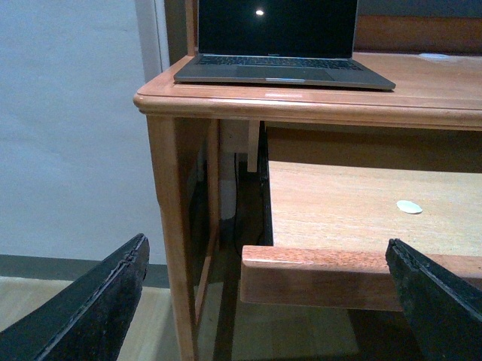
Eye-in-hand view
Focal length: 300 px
[request] 14 cm forward along the gripper axis — would that still leave it short of the desk leg near (176, 139)?
[reply] yes
[request] Which direction, left or right, aligns the end effector with the desk leg near (176, 139)?
[reply] left
[request] Does the TCP fall short of the small white round disc near (405, 206) after 40 cm along its heading?
[reply] no
[request] Side of the small white round disc near (405, 206) with respect to the end effector: left or right?
[reply] right
